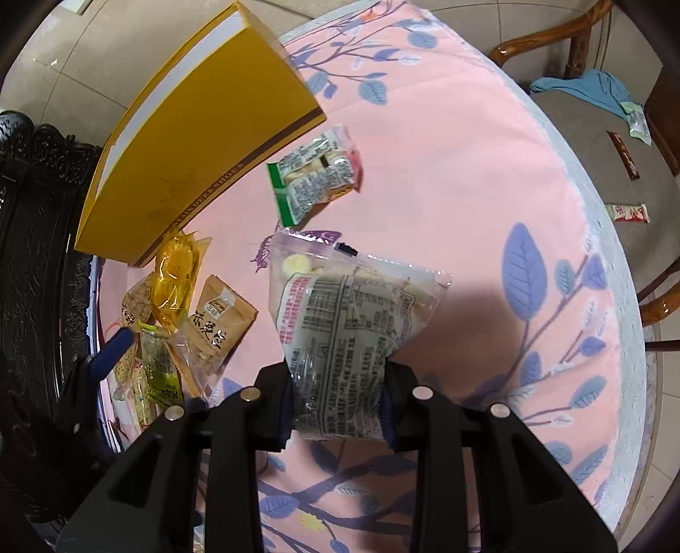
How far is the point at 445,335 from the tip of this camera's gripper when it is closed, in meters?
0.06

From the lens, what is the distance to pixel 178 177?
204 mm

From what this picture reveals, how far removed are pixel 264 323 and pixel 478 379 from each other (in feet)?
0.52

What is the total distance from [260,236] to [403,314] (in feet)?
0.51

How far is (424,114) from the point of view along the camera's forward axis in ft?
0.56

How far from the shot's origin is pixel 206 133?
175 millimetres

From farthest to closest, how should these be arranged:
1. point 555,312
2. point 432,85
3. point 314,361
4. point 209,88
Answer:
point 432,85 → point 209,88 → point 555,312 → point 314,361

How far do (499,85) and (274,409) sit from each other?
0.27 metres

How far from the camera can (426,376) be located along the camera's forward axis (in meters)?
0.14

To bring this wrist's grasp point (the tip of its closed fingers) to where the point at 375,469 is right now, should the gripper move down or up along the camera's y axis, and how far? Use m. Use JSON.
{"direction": "down", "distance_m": 0.094}

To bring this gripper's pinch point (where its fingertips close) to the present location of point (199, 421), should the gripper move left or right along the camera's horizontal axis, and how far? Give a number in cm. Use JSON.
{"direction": "left", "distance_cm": 4.5}

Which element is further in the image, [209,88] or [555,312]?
[209,88]

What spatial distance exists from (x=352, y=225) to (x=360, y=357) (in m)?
0.11

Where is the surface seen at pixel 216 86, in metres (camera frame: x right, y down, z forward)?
(-0.089, -0.141, 0.139)

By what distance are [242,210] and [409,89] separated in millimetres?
191

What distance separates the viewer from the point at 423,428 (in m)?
0.06

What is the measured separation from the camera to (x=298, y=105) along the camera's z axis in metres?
0.19

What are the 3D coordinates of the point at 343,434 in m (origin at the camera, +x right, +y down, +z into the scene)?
(0.002, 0.061, 0.090)

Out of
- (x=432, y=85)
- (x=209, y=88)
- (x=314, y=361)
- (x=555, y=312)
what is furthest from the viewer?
(x=432, y=85)

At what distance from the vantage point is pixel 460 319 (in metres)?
0.14

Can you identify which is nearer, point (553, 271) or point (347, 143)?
point (553, 271)

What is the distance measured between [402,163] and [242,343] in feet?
0.62

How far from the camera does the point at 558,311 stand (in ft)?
0.37

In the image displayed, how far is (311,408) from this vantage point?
88 millimetres

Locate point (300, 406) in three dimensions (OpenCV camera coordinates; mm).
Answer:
(-14, 48, 88)

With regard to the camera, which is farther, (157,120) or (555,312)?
(157,120)

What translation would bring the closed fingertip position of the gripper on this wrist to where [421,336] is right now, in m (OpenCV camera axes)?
(0.050, -0.002, 0.020)
